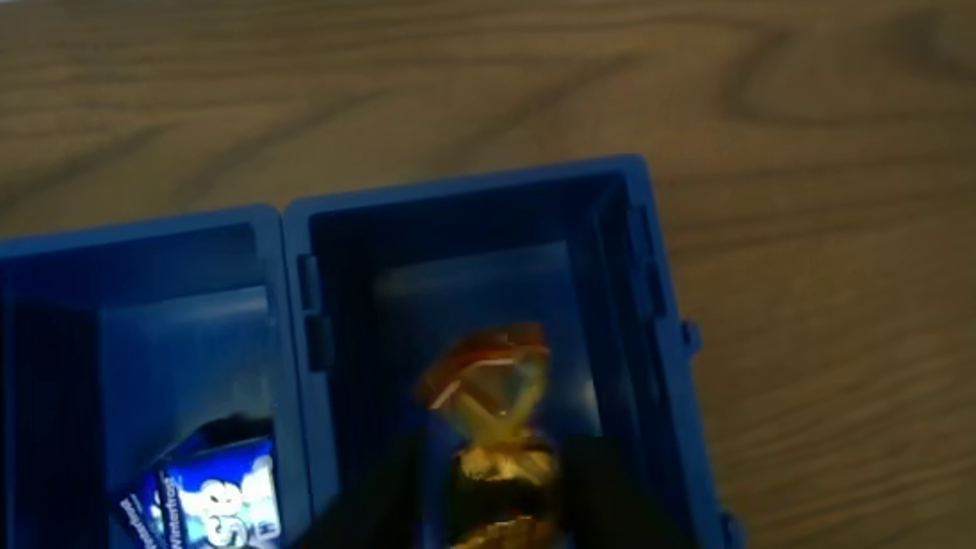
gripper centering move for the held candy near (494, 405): Left by 0.2cm / up by 1.2cm
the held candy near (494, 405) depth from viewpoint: 8.8cm
